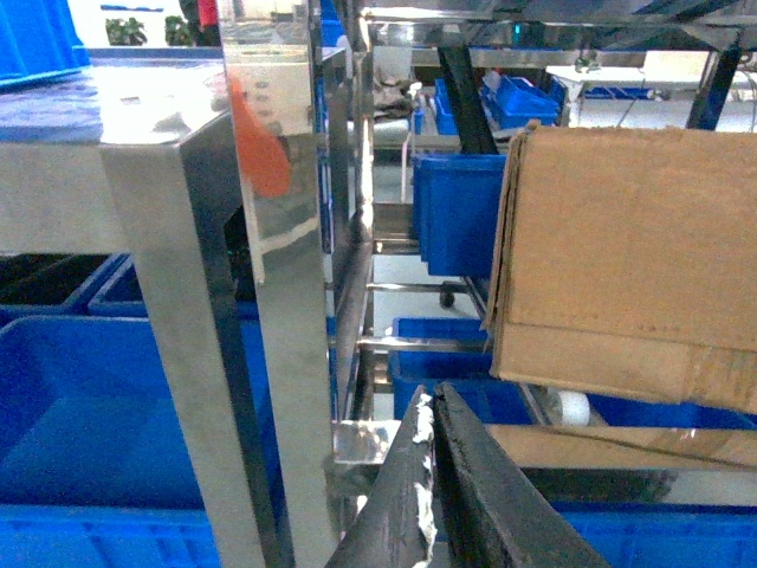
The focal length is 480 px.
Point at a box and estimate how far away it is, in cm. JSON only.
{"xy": [639, 262], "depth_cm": 34.1}
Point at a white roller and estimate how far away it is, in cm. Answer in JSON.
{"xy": [570, 408], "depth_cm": 37.4}
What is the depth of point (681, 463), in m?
0.34
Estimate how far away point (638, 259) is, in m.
0.34
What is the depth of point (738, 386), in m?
0.36
